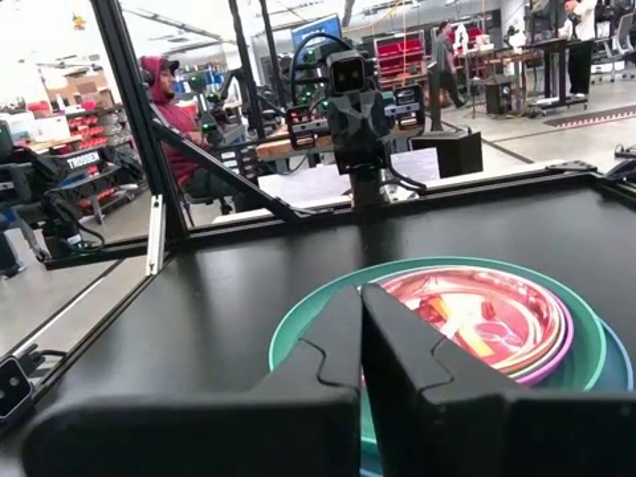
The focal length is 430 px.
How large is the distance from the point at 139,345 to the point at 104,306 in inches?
6.14

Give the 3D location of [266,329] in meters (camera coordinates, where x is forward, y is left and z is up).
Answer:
(0.462, 0.055, -0.098)

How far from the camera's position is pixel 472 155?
8.545ft

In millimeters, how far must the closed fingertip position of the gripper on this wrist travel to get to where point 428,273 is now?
318

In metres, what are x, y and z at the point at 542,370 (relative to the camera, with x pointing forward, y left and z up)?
(0.264, -0.140, -0.082)

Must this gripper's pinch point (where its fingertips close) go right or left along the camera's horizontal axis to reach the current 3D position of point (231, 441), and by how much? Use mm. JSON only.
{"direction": "left", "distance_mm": 18}

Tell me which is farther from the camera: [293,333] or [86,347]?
[86,347]

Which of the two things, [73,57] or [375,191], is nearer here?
[375,191]

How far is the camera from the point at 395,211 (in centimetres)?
71.6

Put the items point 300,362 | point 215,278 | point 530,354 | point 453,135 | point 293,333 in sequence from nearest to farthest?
point 300,362 < point 530,354 < point 293,333 < point 215,278 < point 453,135

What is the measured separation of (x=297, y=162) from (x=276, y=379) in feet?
6.712

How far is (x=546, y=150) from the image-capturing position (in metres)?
3.682

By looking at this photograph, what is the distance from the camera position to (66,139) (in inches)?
161.10

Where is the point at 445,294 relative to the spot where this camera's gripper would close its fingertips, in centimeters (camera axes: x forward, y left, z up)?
(27.0, -10.3, -3.2)

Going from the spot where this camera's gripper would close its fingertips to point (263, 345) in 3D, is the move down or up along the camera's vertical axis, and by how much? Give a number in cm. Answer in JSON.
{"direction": "down", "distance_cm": 9.0}

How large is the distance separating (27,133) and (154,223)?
13.690 feet

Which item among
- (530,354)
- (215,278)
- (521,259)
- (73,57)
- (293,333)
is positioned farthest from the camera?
(73,57)

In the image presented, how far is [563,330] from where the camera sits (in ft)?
0.958

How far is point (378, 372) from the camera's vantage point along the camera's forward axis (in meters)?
0.086

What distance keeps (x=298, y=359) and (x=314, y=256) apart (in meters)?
0.554

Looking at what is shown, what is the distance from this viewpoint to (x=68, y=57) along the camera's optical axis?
14.089ft

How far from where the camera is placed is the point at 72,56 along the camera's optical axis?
4314mm

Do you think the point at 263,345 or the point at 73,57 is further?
the point at 73,57

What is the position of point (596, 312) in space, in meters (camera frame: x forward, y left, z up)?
(0.373, -0.246, -0.065)

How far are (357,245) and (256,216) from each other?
0.868ft

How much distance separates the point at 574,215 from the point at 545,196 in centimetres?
8.6

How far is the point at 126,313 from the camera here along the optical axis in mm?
570
